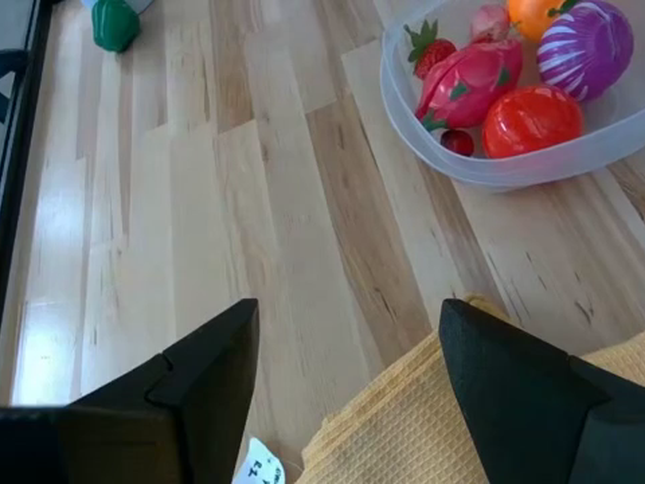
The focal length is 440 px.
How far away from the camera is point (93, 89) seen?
1.663ft

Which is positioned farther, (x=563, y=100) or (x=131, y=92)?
(x=131, y=92)

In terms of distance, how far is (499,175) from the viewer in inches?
10.42

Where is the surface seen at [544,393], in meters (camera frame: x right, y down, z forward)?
(0.034, 0.023, 0.067)

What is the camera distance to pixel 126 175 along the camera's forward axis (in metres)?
0.422

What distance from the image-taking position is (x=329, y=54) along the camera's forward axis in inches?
15.69

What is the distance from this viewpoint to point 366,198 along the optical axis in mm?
322

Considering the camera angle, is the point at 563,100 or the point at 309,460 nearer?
the point at 309,460

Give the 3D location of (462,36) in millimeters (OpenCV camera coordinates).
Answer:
(107, -155, 331)

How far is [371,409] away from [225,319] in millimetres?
155

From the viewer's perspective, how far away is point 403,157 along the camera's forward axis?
12.81 inches

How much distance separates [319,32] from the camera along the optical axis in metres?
0.416

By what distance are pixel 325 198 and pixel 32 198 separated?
33.6 centimetres

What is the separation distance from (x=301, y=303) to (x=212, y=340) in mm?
226

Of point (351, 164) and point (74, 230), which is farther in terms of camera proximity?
point (74, 230)

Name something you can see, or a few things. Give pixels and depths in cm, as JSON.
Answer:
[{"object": "produce", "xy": [480, 78], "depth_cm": 27.6}]

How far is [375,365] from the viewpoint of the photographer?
0.885 ft

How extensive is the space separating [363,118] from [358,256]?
0.120m
